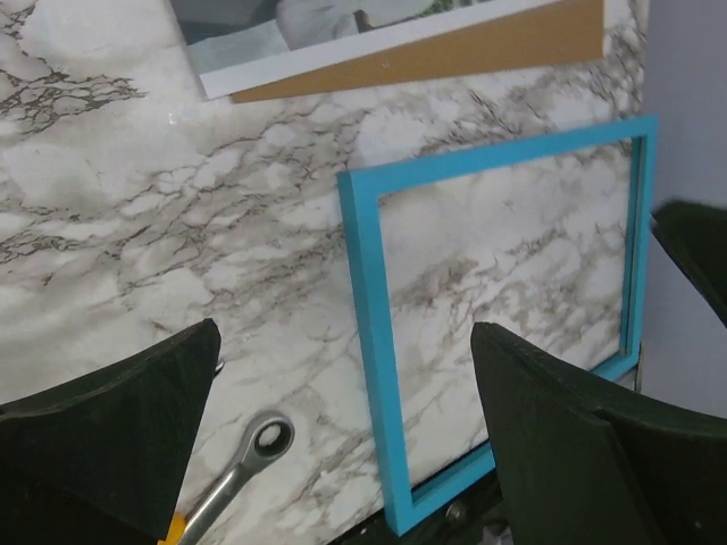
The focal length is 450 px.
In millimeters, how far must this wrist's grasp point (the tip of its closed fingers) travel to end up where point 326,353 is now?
206

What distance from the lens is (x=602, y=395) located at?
0.276 feet

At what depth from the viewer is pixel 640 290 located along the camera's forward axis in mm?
596

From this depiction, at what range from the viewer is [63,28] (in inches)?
8.66

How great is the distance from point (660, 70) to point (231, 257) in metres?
0.55

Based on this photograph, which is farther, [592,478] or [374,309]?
[374,309]

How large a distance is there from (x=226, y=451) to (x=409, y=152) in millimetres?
265

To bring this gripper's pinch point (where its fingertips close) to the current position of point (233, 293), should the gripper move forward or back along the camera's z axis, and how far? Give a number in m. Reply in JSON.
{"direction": "forward", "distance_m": 0.148}

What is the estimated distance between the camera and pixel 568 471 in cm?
8.1

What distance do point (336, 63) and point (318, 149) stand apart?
59mm

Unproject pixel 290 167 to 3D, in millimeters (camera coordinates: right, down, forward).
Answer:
(-52, -75, 302)

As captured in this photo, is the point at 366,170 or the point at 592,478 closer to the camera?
the point at 592,478

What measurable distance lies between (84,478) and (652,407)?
10.1 cm

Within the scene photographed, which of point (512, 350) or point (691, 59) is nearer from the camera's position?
point (512, 350)

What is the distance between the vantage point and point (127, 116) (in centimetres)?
24.3

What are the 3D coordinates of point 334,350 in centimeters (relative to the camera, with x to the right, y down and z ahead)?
(-2.5, 5.7, 35.3)

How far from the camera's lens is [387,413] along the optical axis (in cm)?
37.5

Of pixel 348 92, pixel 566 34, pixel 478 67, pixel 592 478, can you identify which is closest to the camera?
pixel 592 478

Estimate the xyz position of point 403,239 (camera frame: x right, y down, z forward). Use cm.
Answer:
(3.1, -3.2, 37.0)

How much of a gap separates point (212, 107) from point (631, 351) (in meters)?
0.62

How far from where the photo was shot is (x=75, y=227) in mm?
240

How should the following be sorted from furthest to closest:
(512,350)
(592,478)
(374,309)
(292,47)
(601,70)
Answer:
(601,70)
(374,309)
(292,47)
(512,350)
(592,478)

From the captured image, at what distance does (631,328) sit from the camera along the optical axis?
613mm

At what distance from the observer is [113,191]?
0.25 metres

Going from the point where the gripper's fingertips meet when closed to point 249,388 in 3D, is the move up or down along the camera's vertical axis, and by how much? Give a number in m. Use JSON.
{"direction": "down", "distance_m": 0.061}

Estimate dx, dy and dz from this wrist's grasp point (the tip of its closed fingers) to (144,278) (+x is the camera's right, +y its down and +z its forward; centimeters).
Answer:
(-12.6, -1.8, 11.6)

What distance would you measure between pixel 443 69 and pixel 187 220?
23.0 cm
